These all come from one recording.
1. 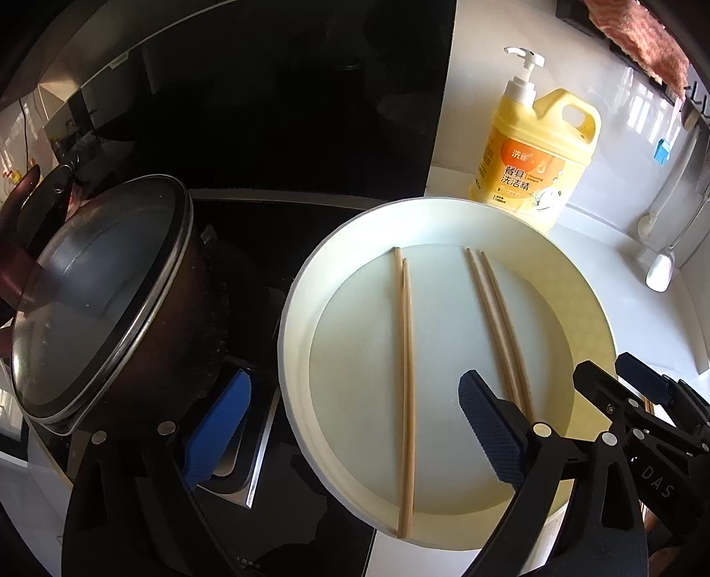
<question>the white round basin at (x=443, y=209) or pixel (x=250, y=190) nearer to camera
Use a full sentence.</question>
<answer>From the camera's viewpoint, the closer of the white round basin at (x=443, y=209) and pixel (x=250, y=190) is the white round basin at (x=443, y=209).</answer>
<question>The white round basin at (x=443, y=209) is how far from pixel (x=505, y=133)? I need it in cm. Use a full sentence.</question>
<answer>The distance separating pixel (x=505, y=133) and the white round basin at (x=443, y=209) is roughly 11.9 cm.</answer>
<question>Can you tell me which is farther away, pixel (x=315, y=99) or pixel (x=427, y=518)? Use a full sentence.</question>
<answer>From the camera's viewpoint, the farther of pixel (x=315, y=99) and pixel (x=427, y=518) is pixel (x=315, y=99).</answer>
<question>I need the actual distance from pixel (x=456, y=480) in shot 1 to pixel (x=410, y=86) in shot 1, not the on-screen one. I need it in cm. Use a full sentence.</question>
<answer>The segment joining pixel (x=456, y=480) in shot 1 and pixel (x=410, y=86) in shot 1 has a length of 35.4 cm.</answer>
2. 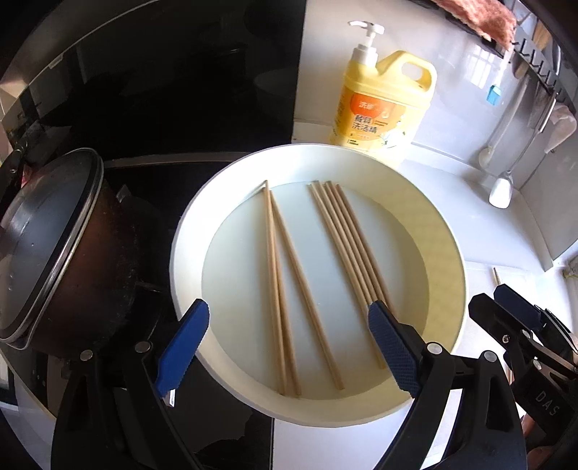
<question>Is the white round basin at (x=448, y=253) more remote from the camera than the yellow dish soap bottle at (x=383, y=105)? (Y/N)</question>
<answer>N</answer>
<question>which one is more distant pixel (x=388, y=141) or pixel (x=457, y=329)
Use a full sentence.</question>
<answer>Seen from the camera, of pixel (x=388, y=141) and pixel (x=457, y=329) the further one is pixel (x=388, y=141).</answer>
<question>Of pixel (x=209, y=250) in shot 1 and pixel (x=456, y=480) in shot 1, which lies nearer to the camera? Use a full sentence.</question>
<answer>Of pixel (x=456, y=480) in shot 1 and pixel (x=209, y=250) in shot 1, the one nearer the lens is pixel (x=456, y=480) in shot 1.</answer>
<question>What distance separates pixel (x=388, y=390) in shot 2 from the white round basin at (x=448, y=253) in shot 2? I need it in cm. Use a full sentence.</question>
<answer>The actual distance between pixel (x=388, y=390) in shot 2 and the white round basin at (x=448, y=253) in shot 2 is close to 16.1 cm.</answer>
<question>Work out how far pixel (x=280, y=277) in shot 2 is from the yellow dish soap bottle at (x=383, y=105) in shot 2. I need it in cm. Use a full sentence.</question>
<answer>Measured point to point, pixel (x=280, y=277) in shot 2 and the yellow dish soap bottle at (x=383, y=105) in shot 2 are 26.7 cm apart.</answer>
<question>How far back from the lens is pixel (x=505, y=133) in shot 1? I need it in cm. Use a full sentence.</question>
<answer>The z-distance from the camera to pixel (x=505, y=133) in shot 1 is 22.1 cm.</answer>
